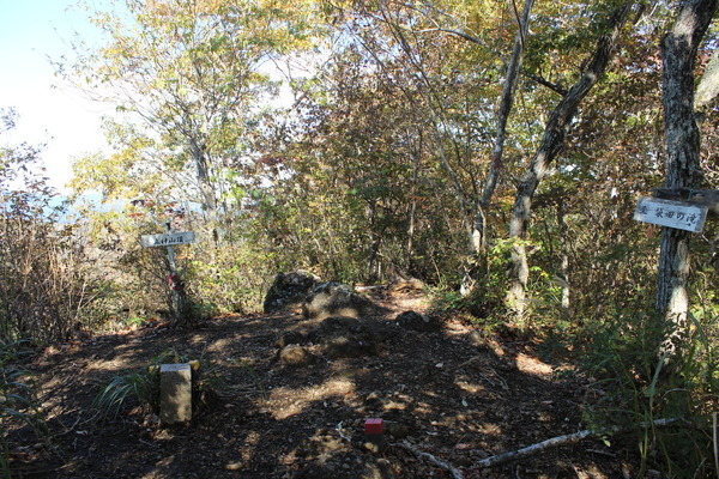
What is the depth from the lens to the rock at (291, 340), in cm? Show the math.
Opposite edges: (276, 341), (307, 336)
Actual size across the line of sight ~ 28.7 cm
Size in the image = sqrt((307 - 276)**2 + (341 - 336)**2) = 31 px
Focal length ~ 460 px
Depth = focal length * actual size / size in the image = 460 * 28.7 / 31 = 425.9 cm
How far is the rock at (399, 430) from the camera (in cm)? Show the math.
Opposite edges: (384, 430), (411, 430)
Actual size across the line of sight ~ 16.2 cm
Size in the image = 411 - 384 = 27 px
Depth = focal length * actual size / size in the image = 460 * 16.2 / 27 = 276.0 cm
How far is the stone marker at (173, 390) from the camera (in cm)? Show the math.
Opposite edges: (175, 363), (175, 424)
Actual size across the line of sight ~ 37.3 cm
Size in the image = 424 - 363 = 61 px
Depth = focal length * actual size / size in the image = 460 * 37.3 / 61 = 281.3 cm
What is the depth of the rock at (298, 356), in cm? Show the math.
Opposite edges: (278, 355), (313, 355)
Actual size across the line of sight ~ 28.7 cm
Size in the image = 313 - 278 = 35 px
Depth = focal length * actual size / size in the image = 460 * 28.7 / 35 = 377.2 cm
